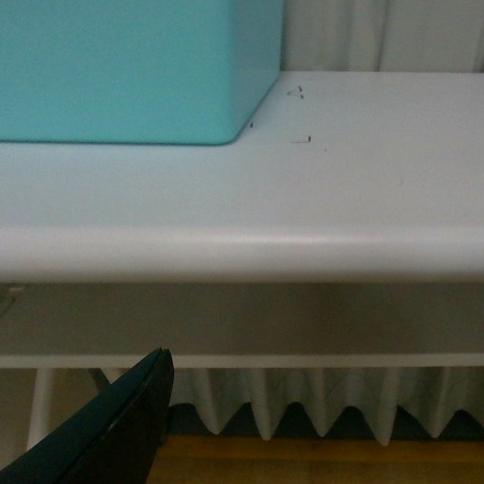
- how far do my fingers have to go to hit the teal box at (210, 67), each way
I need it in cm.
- Left by 6.7 centimetres, up by 4.0 centimetres, forward by 22.6 centimetres.
